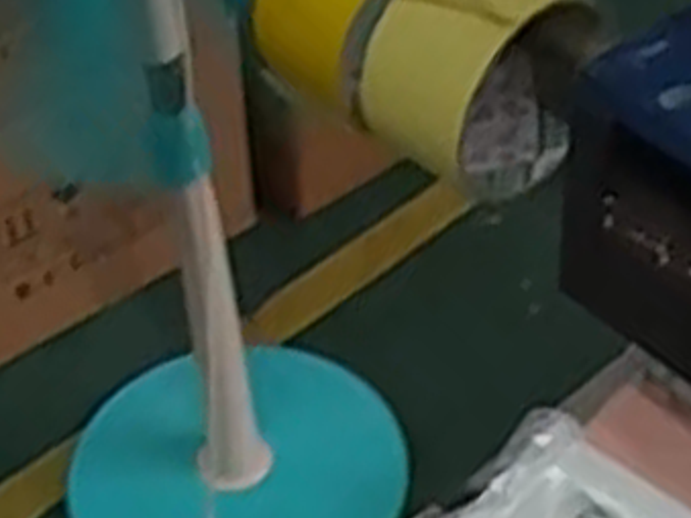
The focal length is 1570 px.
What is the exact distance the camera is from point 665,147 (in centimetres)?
44.7

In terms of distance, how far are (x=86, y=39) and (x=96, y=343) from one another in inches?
13.23

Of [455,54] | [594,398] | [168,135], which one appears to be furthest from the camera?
[168,135]

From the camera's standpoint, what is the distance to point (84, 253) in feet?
4.56

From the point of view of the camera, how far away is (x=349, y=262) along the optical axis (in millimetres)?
1473

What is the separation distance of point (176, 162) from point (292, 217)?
0.51 meters

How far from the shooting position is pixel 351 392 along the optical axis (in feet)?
4.37

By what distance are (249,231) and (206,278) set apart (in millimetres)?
438

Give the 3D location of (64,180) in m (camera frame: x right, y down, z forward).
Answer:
(-0.239, -0.067, 1.323)

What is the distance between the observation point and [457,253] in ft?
4.80

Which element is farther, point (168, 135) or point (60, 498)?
point (60, 498)

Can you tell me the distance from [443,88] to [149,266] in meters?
0.92

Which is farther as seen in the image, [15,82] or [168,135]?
[15,82]

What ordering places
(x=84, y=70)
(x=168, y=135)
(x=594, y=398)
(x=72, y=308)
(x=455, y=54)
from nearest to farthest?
1. (x=455, y=54)
2. (x=594, y=398)
3. (x=168, y=135)
4. (x=84, y=70)
5. (x=72, y=308)

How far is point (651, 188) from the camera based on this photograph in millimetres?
474

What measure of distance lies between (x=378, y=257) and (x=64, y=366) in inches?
12.23

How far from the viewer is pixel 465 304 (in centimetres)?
147.2

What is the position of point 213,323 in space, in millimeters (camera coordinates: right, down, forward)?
(-97, 47, 1143)

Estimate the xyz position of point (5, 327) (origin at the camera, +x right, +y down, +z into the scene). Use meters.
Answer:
(-0.306, 0.061, 1.397)

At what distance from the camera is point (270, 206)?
5.063 feet

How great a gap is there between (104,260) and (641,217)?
38.46 inches

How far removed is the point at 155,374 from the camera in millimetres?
1327
